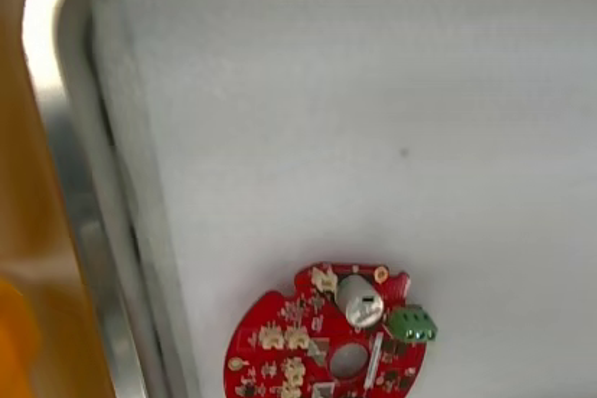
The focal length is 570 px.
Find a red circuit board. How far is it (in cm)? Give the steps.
Location: (280, 355)
Opposite edges: (223, 378), (393, 338)
Apparent size = sqrt((393 - 223)^2 + (378 - 338)^2) = 175 px
Real size: about 7.5 cm
Depth = focal length * real size / apparent size = 570 * 7.5 / 175 = 24.4 cm
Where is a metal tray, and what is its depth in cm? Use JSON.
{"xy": [152, 368], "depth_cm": 22.4}
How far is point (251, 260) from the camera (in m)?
0.232
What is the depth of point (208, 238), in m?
0.225
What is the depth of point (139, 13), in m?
0.193
